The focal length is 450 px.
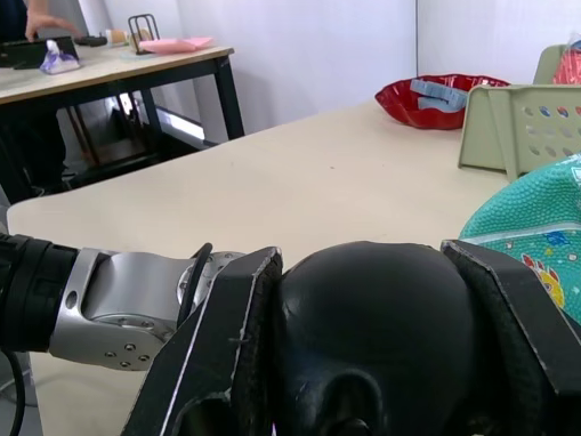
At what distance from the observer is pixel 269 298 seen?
0.079 metres

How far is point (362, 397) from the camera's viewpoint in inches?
2.41

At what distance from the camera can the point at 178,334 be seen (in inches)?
2.63

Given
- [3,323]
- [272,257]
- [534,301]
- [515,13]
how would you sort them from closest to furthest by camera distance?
[534,301]
[272,257]
[3,323]
[515,13]

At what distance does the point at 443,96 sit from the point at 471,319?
2.513ft

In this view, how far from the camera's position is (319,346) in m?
0.066

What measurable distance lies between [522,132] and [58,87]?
119.3 cm

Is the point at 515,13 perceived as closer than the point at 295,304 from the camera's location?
No

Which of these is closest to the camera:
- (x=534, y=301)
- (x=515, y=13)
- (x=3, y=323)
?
(x=534, y=301)

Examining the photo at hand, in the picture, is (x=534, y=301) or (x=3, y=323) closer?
(x=534, y=301)

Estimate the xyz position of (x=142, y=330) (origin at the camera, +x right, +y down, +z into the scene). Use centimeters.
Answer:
(-8.1, 6.1, 24.6)

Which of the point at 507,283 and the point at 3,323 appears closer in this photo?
the point at 507,283

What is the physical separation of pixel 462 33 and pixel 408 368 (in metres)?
0.969

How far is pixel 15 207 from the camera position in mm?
695

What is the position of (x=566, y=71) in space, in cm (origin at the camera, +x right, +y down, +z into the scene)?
(39.1, -20.8, 60.8)

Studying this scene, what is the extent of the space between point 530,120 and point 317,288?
1.654 feet

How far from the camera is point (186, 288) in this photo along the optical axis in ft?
0.808

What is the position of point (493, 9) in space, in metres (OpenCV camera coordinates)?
(0.379, -0.389, 0.815)

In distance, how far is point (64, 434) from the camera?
1.014 ft

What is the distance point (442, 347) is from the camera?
0.063m

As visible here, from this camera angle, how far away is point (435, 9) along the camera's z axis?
92.1 cm

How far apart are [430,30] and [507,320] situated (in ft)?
3.320

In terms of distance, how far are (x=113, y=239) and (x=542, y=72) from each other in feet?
2.135
